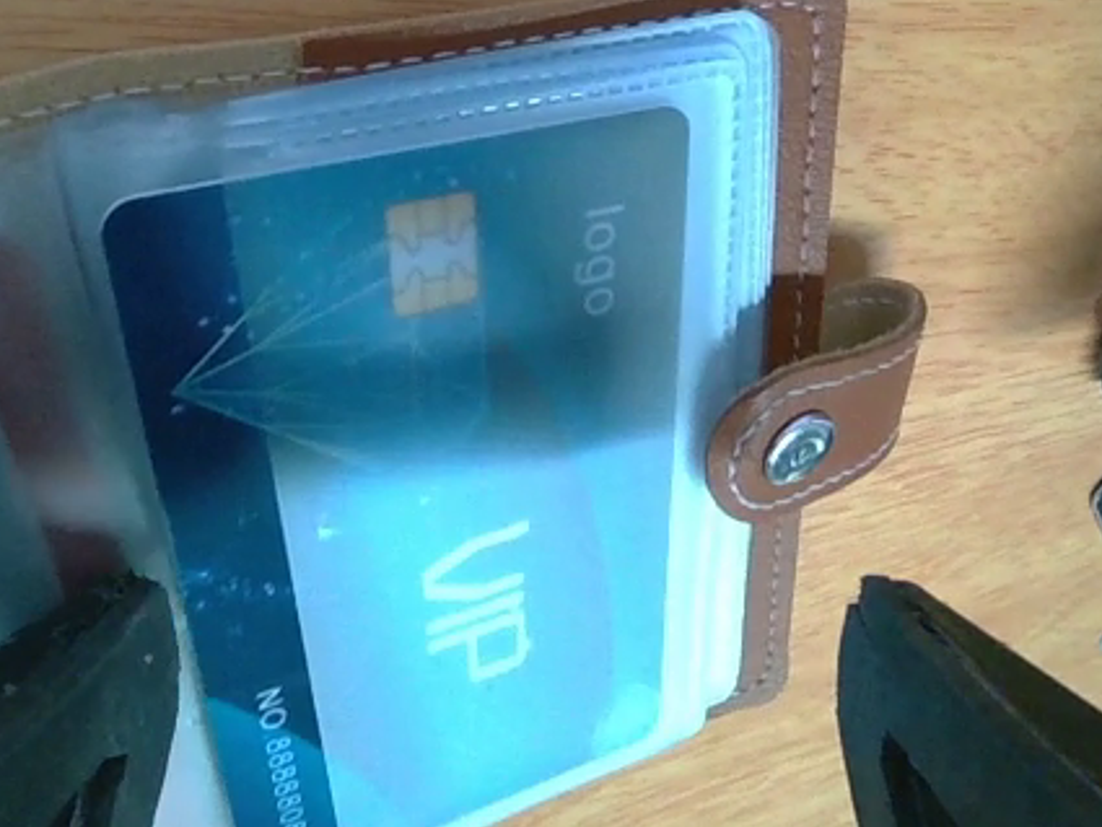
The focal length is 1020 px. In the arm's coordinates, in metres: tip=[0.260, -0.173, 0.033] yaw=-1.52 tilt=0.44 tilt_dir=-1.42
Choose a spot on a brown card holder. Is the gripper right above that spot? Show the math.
Brown card holder: at (815, 423)
Spot straight below the gripper: (456, 555)
Offset right in the picture ~ 0.041 m
Offset up in the picture ~ 0.008 m
Picture right, in the arm's axes = (cos(yaw), sin(yaw)) = (cos(-1.52), sin(-1.52)) = (0.051, -0.999)
Picture up, in the arm's axes = (-sin(yaw), cos(yaw)) = (0.999, 0.051)
Move = offset right * picture right + offset up * picture up = 0.041 * (0.051, -0.999) + 0.008 * (0.999, 0.051) = (0.010, -0.041) m
Target = tip + move = (0.260, -0.173) + (0.010, -0.041) = (0.270, -0.214) m
Distance to move = sqrt(0.010**2 + (-0.041)**2) = 0.042 m
Lined up (within 0.02 m)? 0.042 >= 0.02, so no
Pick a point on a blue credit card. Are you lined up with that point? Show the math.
Blue credit card: at (400, 359)
Spot straight below the gripper: (456, 555)
Offset right in the picture ~ -0.005 m
Offset up in the picture ~ 0.024 m
Picture right, in the arm's axes = (cos(yaw), sin(yaw)) = (cos(-1.52), sin(-1.52)) = (0.051, -0.999)
Picture up, in the arm's axes = (-sin(yaw), cos(yaw)) = (0.999, 0.051)
Move = offset right * picture right + offset up * picture up = -0.005 * (0.051, -0.999) + 0.024 * (0.999, 0.051) = (0.024, 0.006) m
Target = tip + move = (0.260, -0.173) + (0.024, 0.006) = (0.284, -0.167) m
Distance to move = sqrt(0.024**2 + 0.006**2) = 0.025 m
Lined up (within 0.02 m)? 0.025 >= 0.02, so no
